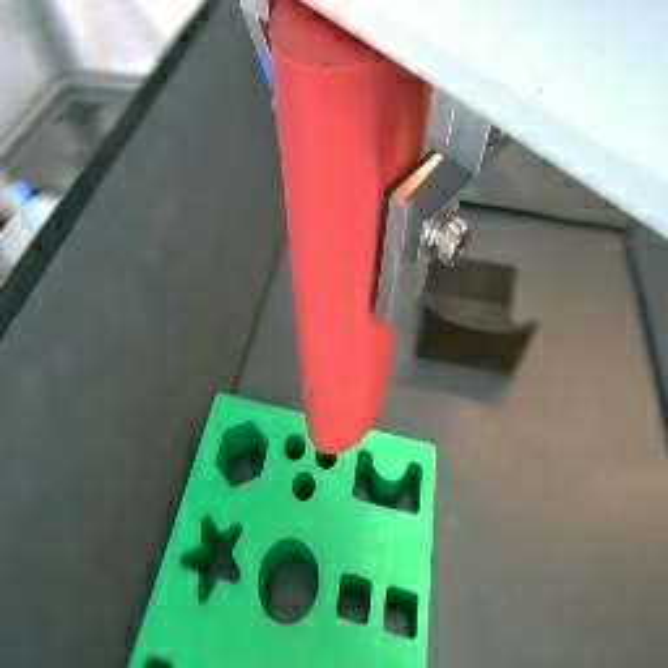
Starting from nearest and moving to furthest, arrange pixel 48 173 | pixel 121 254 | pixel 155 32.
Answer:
pixel 121 254 < pixel 48 173 < pixel 155 32

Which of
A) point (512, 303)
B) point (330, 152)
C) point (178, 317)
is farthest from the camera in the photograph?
point (512, 303)

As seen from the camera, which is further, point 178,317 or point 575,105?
point 178,317

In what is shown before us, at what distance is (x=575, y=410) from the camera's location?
1.534 feet

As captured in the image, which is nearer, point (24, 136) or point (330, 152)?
point (330, 152)

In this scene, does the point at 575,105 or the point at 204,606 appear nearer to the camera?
the point at 575,105

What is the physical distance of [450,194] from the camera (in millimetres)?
112

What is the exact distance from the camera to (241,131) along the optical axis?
578 mm

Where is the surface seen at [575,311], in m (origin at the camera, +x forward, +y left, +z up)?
(0.532, -0.327, 0.025)

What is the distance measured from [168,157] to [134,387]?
212 millimetres

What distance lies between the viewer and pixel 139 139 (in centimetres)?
45.7

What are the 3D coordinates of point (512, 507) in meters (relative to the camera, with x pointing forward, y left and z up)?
(0.419, -0.193, -0.132)

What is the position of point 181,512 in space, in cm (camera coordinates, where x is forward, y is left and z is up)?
(37.5, 13.4, -12.2)

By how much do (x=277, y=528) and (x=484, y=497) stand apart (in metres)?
0.22

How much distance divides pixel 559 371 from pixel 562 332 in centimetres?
4.8

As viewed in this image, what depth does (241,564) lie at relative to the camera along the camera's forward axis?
35.4 centimetres

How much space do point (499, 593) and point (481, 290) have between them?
275 millimetres

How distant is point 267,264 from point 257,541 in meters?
0.29

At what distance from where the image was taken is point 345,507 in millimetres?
374

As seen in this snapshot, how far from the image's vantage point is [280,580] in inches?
15.44

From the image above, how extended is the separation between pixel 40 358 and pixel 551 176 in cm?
65.7

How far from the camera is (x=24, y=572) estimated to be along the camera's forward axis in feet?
1.01

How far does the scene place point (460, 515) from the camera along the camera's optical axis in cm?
41.8
